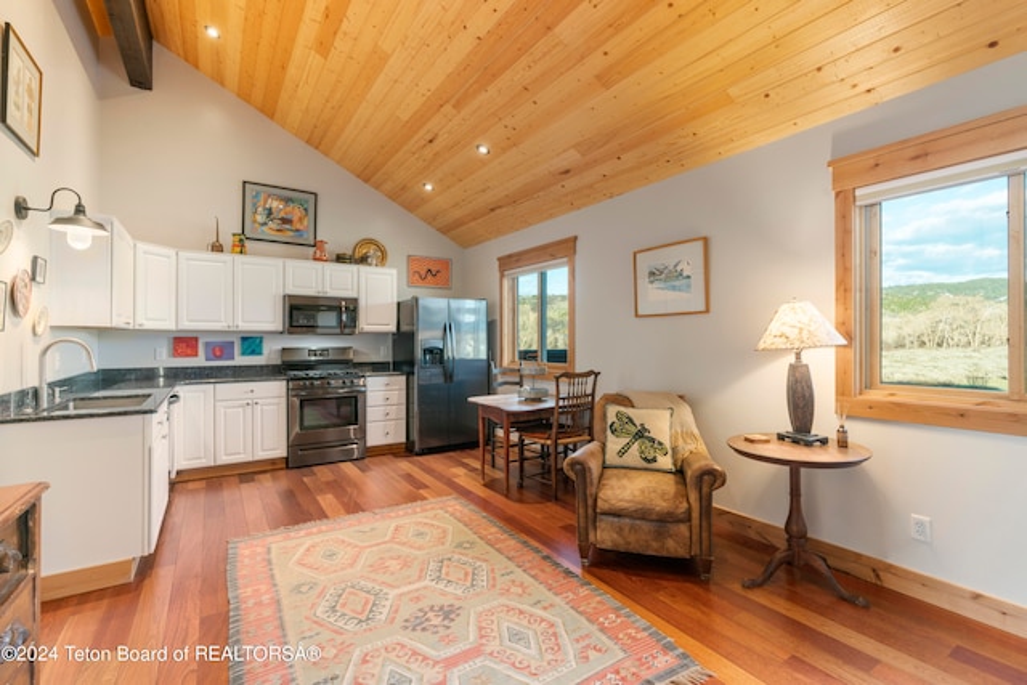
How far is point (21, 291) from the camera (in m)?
2.402
